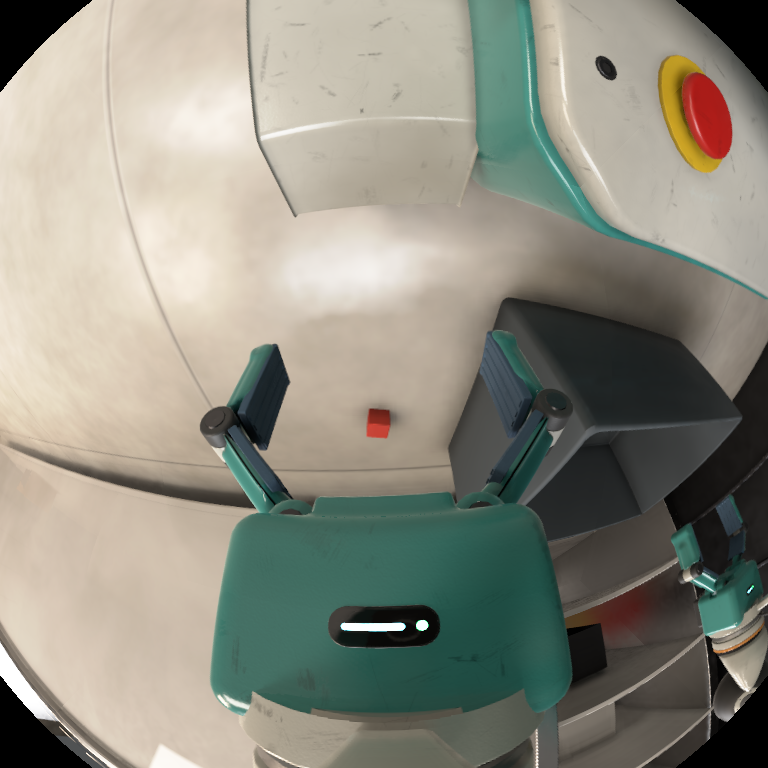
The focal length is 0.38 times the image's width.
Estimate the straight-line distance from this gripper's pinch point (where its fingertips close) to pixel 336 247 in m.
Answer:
0.194

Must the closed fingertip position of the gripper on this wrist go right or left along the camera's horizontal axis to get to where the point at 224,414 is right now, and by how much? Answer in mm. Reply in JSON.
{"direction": "left", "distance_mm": 57}

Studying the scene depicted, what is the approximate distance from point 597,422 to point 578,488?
0.390 m

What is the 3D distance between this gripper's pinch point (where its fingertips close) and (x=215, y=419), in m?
0.079

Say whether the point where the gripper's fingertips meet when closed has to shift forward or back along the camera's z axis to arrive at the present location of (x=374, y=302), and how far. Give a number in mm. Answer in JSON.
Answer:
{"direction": "forward", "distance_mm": 183}

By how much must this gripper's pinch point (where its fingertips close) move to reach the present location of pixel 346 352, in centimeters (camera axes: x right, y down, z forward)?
(-4.7, -2.7, 22.9)

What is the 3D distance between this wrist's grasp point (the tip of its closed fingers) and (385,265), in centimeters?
18.9

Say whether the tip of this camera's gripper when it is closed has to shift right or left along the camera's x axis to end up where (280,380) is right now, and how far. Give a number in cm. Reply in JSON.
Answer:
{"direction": "left", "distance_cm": 4.8}

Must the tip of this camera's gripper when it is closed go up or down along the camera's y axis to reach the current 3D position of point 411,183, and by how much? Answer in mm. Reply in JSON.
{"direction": "up", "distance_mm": 98}

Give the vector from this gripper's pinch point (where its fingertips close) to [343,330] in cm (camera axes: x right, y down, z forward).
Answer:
(-4.8, -5.1, 20.7)

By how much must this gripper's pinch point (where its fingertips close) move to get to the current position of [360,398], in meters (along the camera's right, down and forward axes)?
(-0.034, 0.034, 0.284)

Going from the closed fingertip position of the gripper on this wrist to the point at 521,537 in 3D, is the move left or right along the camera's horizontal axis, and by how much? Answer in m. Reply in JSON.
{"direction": "right", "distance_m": 0.028}

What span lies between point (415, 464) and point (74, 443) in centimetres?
110.6

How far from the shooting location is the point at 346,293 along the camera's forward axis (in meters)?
0.310

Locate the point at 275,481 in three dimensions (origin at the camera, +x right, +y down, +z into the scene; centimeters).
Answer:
(-3.1, 2.8, 7.7)

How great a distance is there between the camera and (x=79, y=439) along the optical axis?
54.0 centimetres

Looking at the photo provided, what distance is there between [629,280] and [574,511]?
38.9cm

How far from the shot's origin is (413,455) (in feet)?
1.712

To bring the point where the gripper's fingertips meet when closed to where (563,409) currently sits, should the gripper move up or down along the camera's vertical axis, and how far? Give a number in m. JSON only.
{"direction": "down", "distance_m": 0.022}

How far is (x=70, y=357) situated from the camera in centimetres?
34.0
